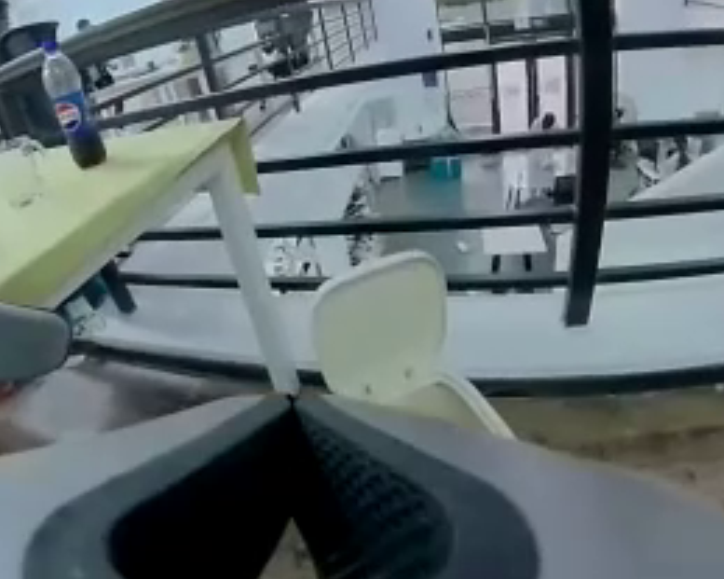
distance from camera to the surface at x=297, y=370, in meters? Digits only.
1.144

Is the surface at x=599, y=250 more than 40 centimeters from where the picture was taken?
yes

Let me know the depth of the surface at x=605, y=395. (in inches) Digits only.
39.4

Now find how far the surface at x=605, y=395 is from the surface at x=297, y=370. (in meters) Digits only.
0.771

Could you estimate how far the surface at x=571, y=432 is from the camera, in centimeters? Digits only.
95.1

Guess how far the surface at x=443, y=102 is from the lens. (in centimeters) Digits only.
654.0

